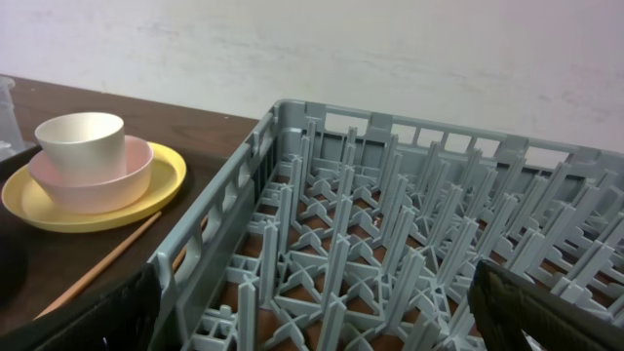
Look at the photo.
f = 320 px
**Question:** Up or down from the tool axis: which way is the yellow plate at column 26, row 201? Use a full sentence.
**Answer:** To aim directly at the yellow plate at column 26, row 201, the end effector must shift, in its own frame, down.

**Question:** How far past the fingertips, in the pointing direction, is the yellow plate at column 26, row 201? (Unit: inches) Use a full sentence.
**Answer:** Moving straight along its axis, the tool tip reaches the level of the yellow plate at column 26, row 201 after 8.8 in.

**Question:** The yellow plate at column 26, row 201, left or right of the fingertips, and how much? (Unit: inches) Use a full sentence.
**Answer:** The lateral shift required before the jaws line up with the yellow plate at column 26, row 201 is 12.1 in to the left.

